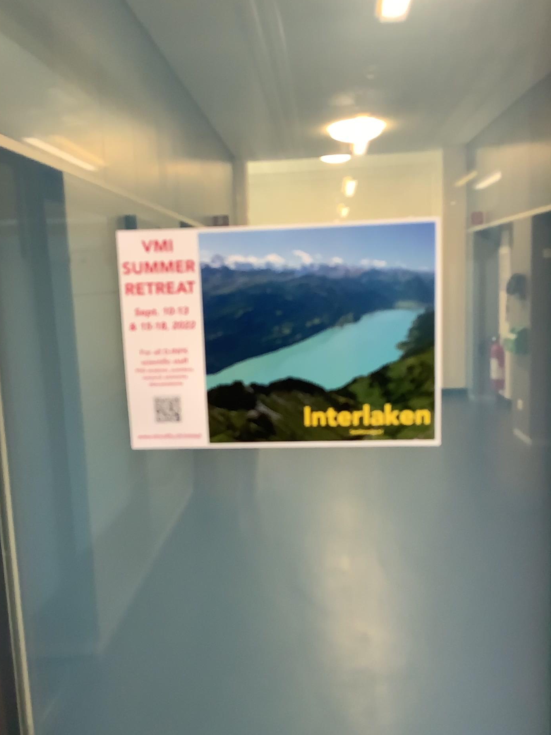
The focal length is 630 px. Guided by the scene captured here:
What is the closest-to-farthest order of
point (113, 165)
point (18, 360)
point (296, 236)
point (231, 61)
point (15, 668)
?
point (296, 236), point (15, 668), point (18, 360), point (113, 165), point (231, 61)

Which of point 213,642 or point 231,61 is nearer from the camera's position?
point 213,642

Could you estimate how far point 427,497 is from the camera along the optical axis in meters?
4.50

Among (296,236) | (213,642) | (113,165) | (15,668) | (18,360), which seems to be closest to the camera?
(296,236)

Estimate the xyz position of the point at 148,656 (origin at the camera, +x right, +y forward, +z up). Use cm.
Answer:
(-55, 275, -126)

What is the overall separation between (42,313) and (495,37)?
3374 millimetres

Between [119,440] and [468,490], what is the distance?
8.75 feet

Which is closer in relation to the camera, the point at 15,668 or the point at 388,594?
the point at 15,668

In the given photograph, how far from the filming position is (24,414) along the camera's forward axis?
270 cm

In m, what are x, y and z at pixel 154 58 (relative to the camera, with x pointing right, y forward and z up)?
(-0.77, 3.97, 1.98)

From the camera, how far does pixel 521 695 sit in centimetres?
244

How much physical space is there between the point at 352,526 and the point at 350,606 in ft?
3.19

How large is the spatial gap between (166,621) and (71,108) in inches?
92.9

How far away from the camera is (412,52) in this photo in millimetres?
4288

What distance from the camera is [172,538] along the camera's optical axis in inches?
155

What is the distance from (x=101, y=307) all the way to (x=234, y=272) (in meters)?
2.33

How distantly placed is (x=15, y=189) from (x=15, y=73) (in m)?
0.53

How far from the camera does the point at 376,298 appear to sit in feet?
2.65

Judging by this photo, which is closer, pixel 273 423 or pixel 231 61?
pixel 273 423

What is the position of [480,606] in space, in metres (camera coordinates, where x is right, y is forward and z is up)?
(1.00, 3.08, -1.16)

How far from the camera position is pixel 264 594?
3.24 meters

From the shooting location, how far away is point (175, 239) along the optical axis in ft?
2.74

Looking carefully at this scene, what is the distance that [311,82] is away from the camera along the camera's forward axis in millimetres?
4835
